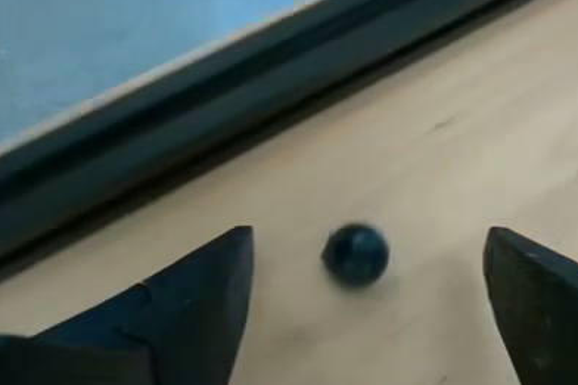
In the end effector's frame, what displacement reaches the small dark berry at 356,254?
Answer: left 0.2 centimeters, down 0.0 centimeters and back 0.1 centimeters
